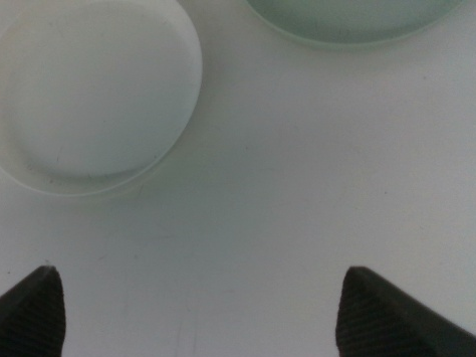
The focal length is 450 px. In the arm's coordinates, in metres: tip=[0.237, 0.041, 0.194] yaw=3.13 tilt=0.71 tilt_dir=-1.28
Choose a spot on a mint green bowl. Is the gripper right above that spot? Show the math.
Mint green bowl: pixel (352, 18)
Where the gripper would land: (261, 319)
Error right in the image ≈ 0.079 m
Error up in the image ≈ 0.216 m
Image right, in the arm's axes = (cos(yaw), sin(yaw)) = (cos(3.13), sin(3.13)) = (-1.000, 0.012)
Image up, in the arm's axes = (-sin(yaw), cos(yaw)) = (-0.012, -1.000)
Move = error right × image right + error up × image up = 0.079 × (-1.000, 0.012) + 0.216 × (-0.012, -1.000) = (-0.082, -0.215) m
Goal = tip + move = (0.237, 0.041) + (-0.082, -0.215) = (0.155, -0.174) m
Distance to move = √((-0.082)² + (-0.215)²) = 0.230 m
Lined up (within 0.02 m)? 0.230 ≥ 0.02, so no
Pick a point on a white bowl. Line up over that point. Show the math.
White bowl: pixel (92, 96)
Where the gripper would land: (261, 319)
Error right in the image ≈ -0.126 m
Error up in the image ≈ 0.174 m
Image right, in the arm's axes = (cos(yaw), sin(yaw)) = (cos(3.13), sin(3.13)) = (-1.000, 0.012)
Image up, in the arm's axes = (-sin(yaw), cos(yaw)) = (-0.012, -1.000)
Move = error right × image right + error up × image up = -0.126 × (-1.000, 0.012) + 0.174 × (-0.012, -1.000) = (0.124, -0.176) m
Goal = tip + move = (0.237, 0.041) + (0.124, -0.176) = (0.361, -0.135) m
Distance to move = √(0.124² + (-0.176)²) = 0.215 m
Lined up before moving (within 0.02 m)? 0.215 ≥ 0.02, so no
